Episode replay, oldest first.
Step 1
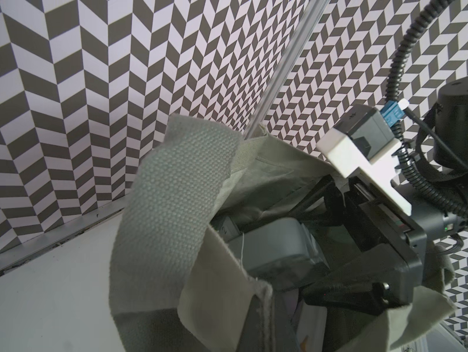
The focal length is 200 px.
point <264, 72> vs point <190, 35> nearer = Point <190, 35>
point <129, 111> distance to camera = 31.7 cm
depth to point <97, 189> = 36.8 cm
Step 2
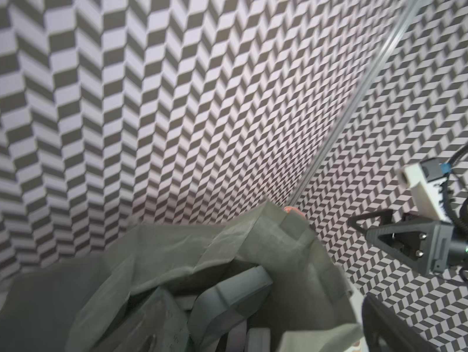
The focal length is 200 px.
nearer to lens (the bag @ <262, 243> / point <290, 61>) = The bag @ <262, 243>
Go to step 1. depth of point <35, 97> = 22.2 cm
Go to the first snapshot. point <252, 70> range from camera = 49.7 cm
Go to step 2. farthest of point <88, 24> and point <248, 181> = Point <248, 181>
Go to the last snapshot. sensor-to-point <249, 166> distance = 59.0 cm
